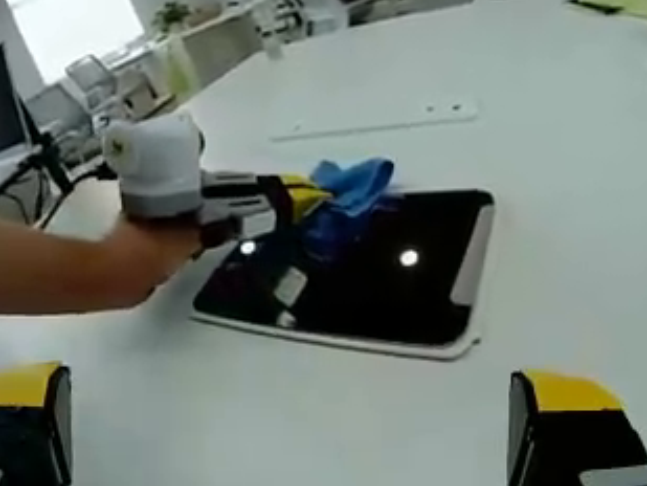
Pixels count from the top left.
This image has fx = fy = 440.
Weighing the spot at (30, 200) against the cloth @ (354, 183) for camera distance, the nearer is the cloth @ (354, 183).
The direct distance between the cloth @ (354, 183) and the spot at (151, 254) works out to 189 millimeters.
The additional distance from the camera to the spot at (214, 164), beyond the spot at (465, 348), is 363 millimeters.
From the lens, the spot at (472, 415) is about 214 millimeters away.
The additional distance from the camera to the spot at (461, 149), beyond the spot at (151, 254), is 101 millimeters.
